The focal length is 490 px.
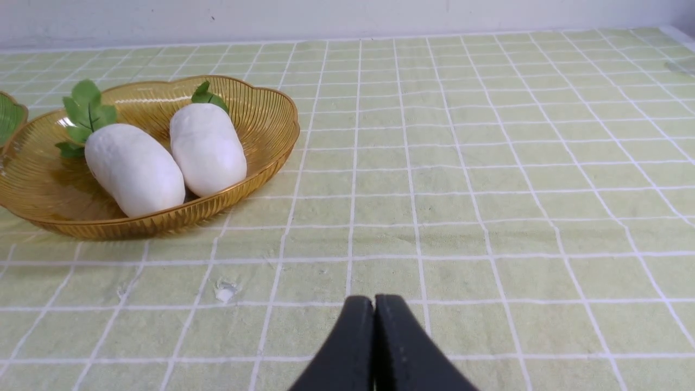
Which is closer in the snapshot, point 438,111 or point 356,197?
point 356,197

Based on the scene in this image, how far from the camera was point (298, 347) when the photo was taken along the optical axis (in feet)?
0.94

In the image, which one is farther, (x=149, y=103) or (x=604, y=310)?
(x=149, y=103)

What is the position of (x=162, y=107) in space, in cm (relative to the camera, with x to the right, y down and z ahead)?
(-20.3, -10.1, 51.3)

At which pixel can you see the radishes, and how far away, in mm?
[134, 168], 364 mm

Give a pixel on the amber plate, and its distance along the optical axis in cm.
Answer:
[271,116], 49.0 cm

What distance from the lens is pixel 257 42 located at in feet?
2.55

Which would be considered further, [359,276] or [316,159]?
[316,159]

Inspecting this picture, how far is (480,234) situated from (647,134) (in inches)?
9.39

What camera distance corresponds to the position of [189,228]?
383 mm

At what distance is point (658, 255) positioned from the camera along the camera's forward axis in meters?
0.34

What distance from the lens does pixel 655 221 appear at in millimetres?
372

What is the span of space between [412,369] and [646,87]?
60.4cm

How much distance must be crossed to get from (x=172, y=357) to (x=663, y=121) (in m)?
0.50

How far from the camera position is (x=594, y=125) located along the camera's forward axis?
49.9 centimetres

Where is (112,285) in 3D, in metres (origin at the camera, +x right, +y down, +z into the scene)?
(-0.167, 0.055, 0.338)

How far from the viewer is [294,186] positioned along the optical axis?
43.0cm

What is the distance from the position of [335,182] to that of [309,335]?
169 mm

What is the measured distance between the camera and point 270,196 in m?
0.42
